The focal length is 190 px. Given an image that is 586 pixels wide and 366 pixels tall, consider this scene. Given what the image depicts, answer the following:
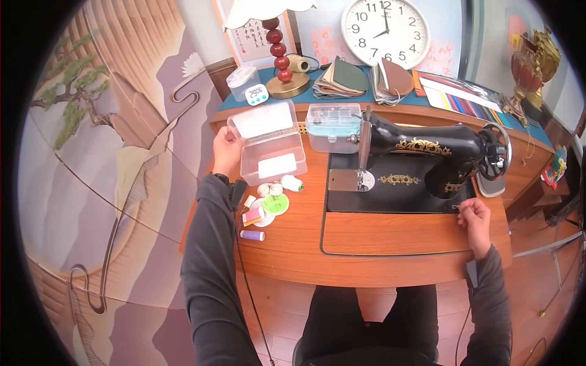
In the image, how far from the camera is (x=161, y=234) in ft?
2.396

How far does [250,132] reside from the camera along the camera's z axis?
1.586 ft

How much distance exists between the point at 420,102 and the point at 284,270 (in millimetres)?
571

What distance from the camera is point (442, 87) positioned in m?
0.449

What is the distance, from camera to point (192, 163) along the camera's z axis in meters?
0.935

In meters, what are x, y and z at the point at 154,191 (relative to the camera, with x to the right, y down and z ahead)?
(-0.755, 0.016, 0.701)

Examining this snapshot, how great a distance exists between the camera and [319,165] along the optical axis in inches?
19.44

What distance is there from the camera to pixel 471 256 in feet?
0.971

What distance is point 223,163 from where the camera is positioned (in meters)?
0.400

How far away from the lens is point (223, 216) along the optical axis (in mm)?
344

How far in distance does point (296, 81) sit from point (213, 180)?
0.411 m

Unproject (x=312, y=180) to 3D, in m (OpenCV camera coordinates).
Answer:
(0.011, -0.019, 0.476)

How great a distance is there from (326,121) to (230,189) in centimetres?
27.0

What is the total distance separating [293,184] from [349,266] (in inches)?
8.93

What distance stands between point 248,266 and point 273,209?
146 mm

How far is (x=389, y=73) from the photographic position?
447 mm

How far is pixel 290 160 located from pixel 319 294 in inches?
16.68

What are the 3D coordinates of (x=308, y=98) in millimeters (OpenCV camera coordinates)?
(1, -266, 519)
